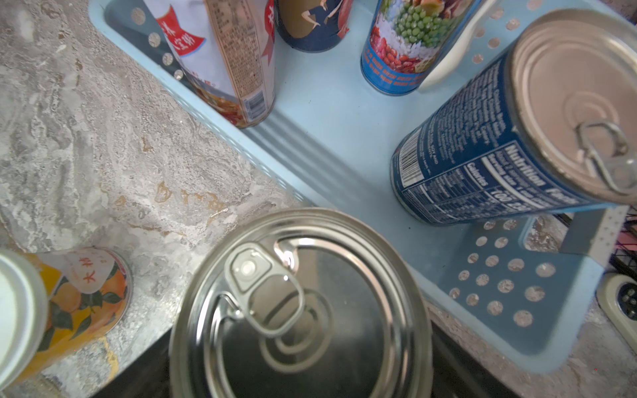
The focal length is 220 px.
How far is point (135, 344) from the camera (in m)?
0.17
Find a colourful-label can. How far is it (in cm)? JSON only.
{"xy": [412, 29], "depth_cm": 15.3}
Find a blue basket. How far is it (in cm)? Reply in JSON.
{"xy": [323, 126], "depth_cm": 20.6}
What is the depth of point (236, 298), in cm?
6.6
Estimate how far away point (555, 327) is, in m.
0.11
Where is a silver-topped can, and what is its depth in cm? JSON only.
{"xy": [527, 145], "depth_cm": 9.2}
